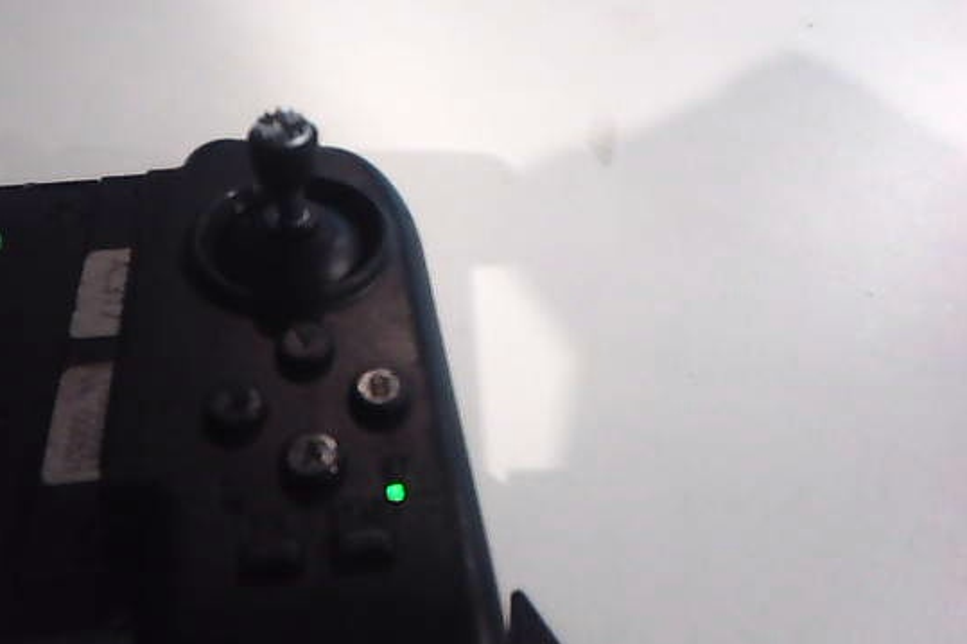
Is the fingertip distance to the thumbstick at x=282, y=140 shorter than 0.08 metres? yes
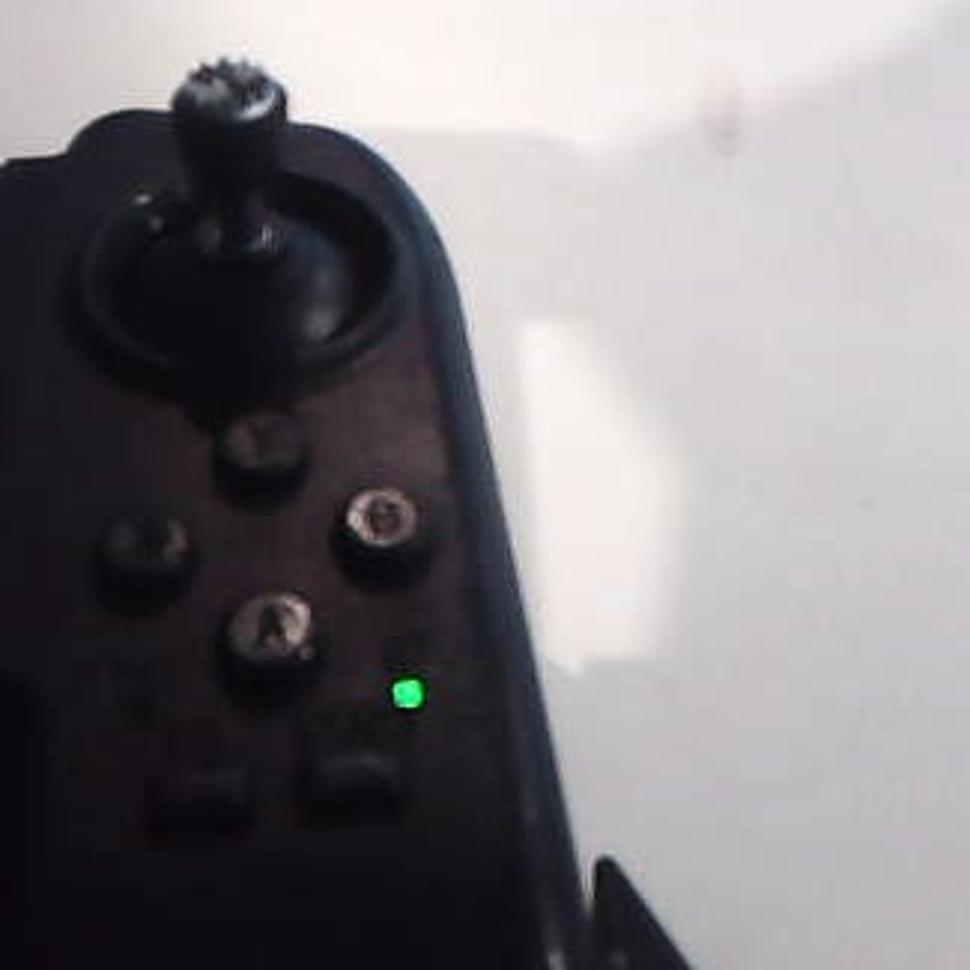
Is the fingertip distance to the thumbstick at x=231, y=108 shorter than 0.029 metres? no
